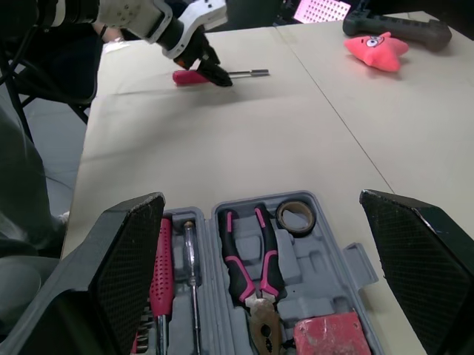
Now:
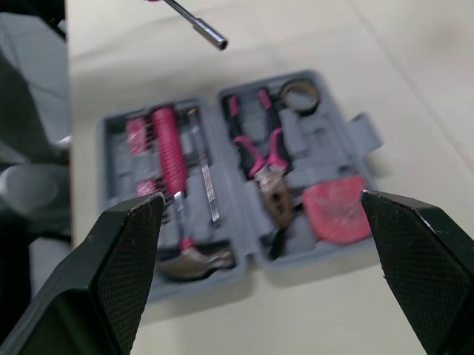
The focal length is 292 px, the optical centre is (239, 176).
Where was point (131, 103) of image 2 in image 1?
hidden
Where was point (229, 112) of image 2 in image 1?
[224, 227]
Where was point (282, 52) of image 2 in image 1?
[281, 168]
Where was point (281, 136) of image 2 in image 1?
[274, 258]
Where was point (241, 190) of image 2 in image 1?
[228, 318]
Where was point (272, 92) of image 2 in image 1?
[268, 209]
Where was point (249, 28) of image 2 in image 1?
[251, 143]
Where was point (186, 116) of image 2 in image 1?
[182, 228]
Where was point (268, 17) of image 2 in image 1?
[269, 134]
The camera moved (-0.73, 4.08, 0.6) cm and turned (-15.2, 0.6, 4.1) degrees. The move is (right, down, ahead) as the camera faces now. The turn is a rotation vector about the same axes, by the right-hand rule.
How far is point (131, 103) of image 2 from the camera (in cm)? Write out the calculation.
Match in image 1: hidden, so can't triangulate
Depth ≈ 33.7 cm
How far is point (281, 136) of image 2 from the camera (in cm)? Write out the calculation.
Match in image 1: (274, 258)
Lens distortion: small
With the camera's turn undone = (274, 258) rotated by (15.2, -0.6, -4.1) degrees = (273, 176)
Disparity in y = 176 − 136 = 40 px
Pixels from centre = 176 − 176 = 0 px
Depth = (focal length × move down − pixels from centre × move ahead) / disparity = (292 × 4.08 − 0 × 0.6) / 40 = (1191.36 − 0) / 40 = 1191.36 / 40 = 29.8 cm
